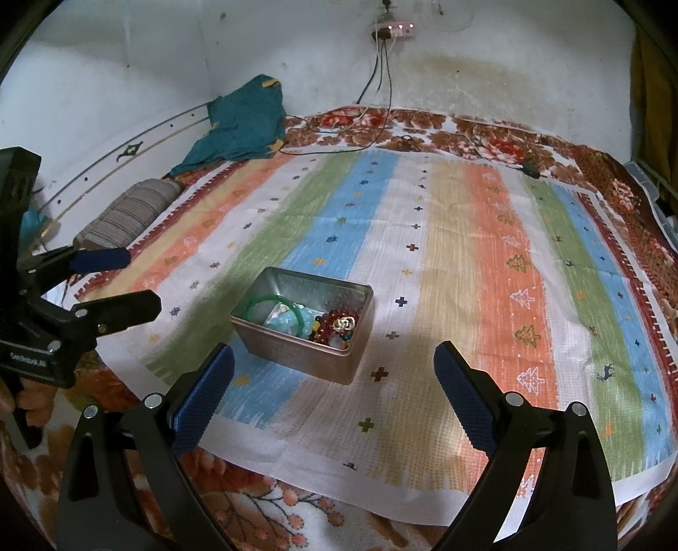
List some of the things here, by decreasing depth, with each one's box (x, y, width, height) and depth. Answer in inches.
- teal cloth: [170, 75, 116, 100]; 34.8 in
- grey striped pillow: [75, 179, 108, 71]; 23.7 in
- metal rectangular tin: [231, 267, 143, 117]; 12.7 in

